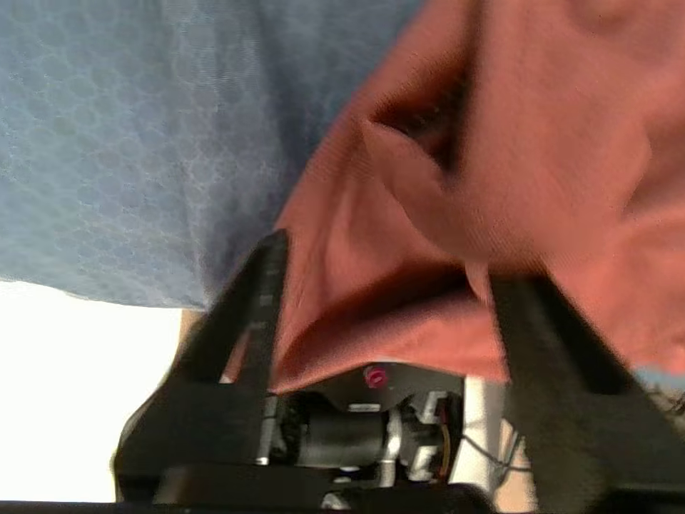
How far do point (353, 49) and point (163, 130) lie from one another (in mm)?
70

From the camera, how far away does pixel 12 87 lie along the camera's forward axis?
5.54 inches

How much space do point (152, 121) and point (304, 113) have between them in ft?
0.166

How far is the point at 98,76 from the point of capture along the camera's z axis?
14.6 centimetres

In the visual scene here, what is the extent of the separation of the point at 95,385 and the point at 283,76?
1.863 feet

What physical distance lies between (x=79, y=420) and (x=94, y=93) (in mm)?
575

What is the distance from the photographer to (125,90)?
0.150m

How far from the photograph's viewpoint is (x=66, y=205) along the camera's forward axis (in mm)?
161

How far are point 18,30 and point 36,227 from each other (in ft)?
0.208

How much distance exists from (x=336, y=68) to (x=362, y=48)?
0.037 feet

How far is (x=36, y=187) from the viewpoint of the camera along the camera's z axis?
0.511 ft

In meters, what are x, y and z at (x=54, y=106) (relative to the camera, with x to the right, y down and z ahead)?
(-0.090, -0.047, 0.146)

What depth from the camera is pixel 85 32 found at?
0.140 m

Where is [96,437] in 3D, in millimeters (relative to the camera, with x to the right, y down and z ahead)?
(-319, 235, 601)

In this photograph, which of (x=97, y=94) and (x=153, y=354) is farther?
(x=153, y=354)

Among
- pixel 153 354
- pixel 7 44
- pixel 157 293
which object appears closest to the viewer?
pixel 7 44

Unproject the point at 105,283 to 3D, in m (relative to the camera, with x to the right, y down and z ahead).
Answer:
(-0.094, 0.011, 0.185)

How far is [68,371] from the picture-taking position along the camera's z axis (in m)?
0.593

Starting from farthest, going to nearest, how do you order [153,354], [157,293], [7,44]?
[153,354] → [157,293] → [7,44]

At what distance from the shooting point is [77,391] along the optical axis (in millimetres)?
590

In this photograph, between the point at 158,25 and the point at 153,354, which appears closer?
the point at 158,25

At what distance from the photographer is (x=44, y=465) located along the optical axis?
0.605 meters
